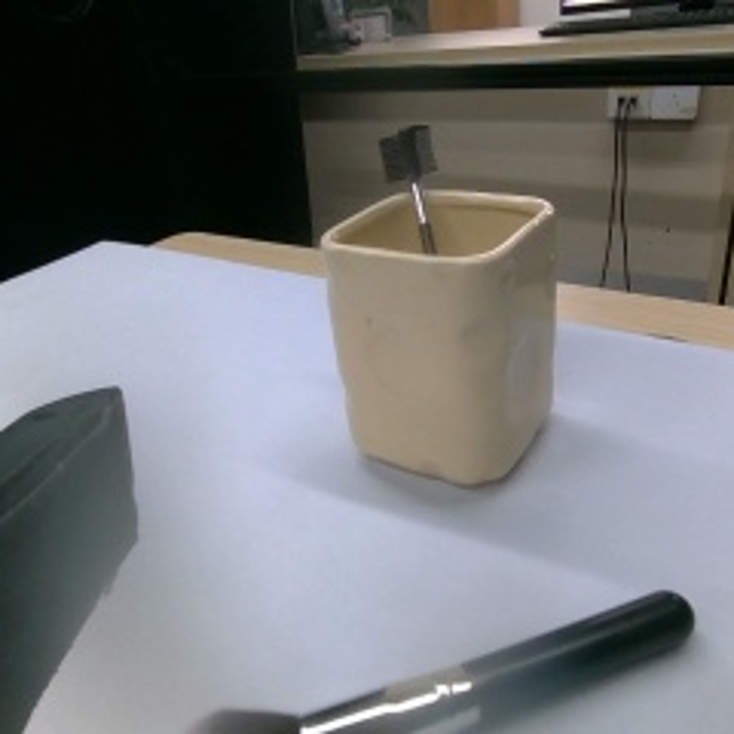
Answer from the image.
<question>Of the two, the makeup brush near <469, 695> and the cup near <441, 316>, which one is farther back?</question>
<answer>The cup.</answer>
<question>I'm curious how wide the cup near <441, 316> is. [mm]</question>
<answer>94 millimeters.</answer>
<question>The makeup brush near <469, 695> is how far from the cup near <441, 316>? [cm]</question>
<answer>12.7 centimeters.</answer>
